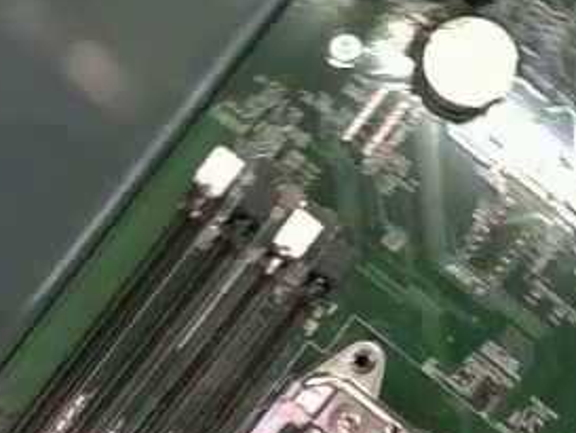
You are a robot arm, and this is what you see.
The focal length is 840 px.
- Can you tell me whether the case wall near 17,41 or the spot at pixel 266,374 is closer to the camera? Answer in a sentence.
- For the case wall near 17,41 versus the spot at pixel 266,374, closer to the camera is the case wall near 17,41.
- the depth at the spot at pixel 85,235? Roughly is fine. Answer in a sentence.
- In this image, the depth of the spot at pixel 85,235 is roughly 18 centimeters.
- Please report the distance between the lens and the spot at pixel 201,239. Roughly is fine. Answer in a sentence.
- Relative to the camera, the spot at pixel 201,239 sits at a depth of 19 centimeters.
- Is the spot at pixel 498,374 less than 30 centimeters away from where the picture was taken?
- Yes.
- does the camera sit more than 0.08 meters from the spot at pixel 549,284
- Yes.
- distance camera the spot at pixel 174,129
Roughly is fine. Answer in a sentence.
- Looking through the camera, the spot at pixel 174,129 is about 19 centimeters away.
